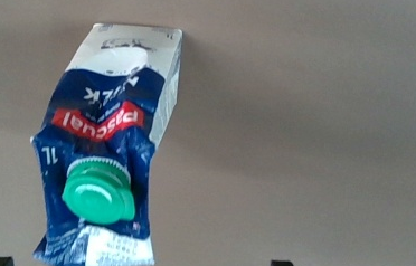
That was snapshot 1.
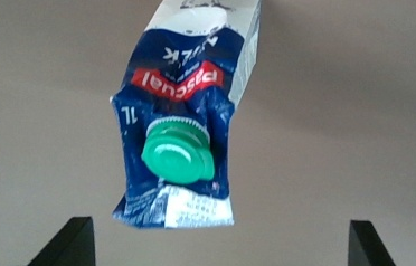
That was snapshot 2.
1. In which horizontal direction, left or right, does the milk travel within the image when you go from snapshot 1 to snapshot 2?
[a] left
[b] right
b
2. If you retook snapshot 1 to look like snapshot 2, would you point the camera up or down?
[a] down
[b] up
a
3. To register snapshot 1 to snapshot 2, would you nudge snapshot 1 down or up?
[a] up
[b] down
a
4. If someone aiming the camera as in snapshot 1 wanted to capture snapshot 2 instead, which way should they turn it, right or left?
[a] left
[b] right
a
